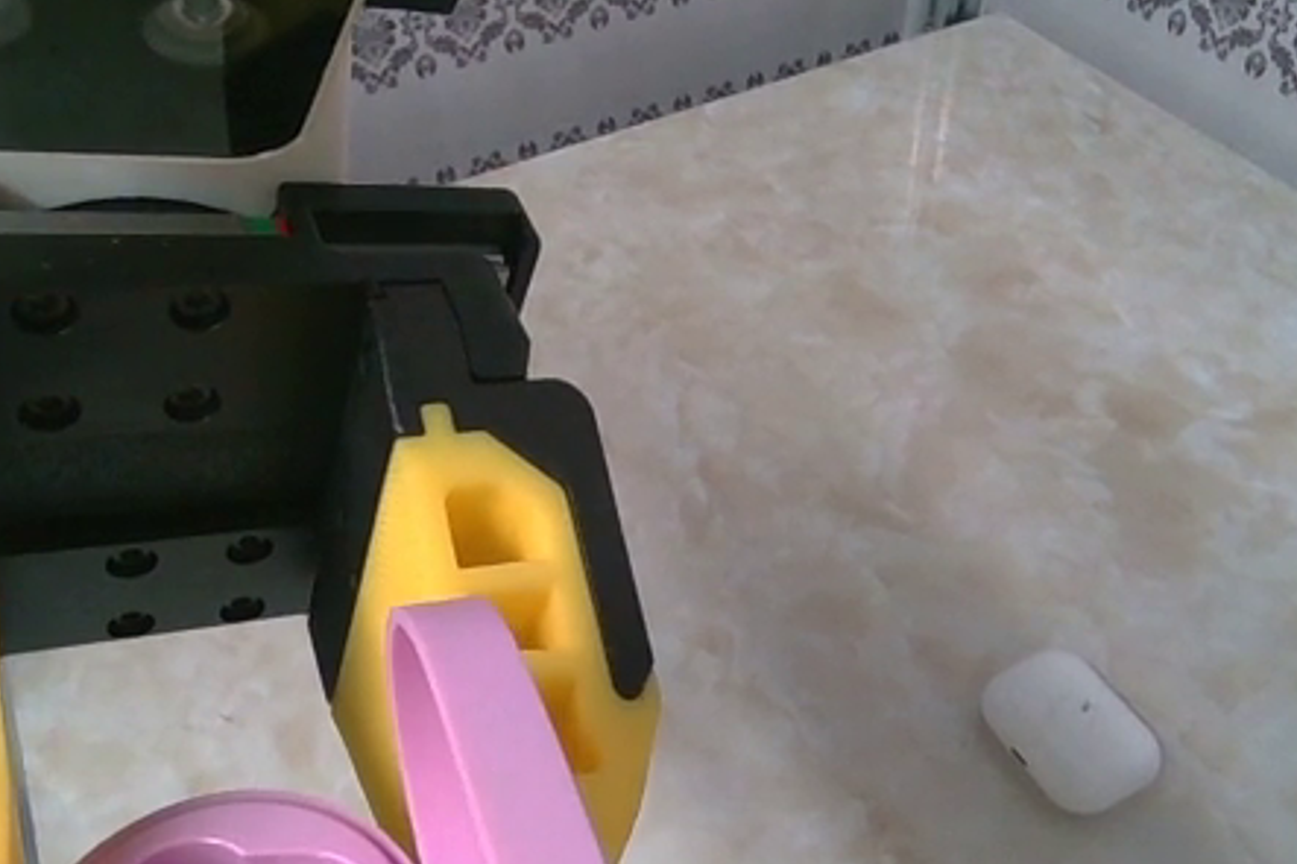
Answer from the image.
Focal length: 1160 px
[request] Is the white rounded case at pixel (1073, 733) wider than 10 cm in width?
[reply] No
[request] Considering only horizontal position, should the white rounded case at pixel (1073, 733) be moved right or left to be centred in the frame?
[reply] Left
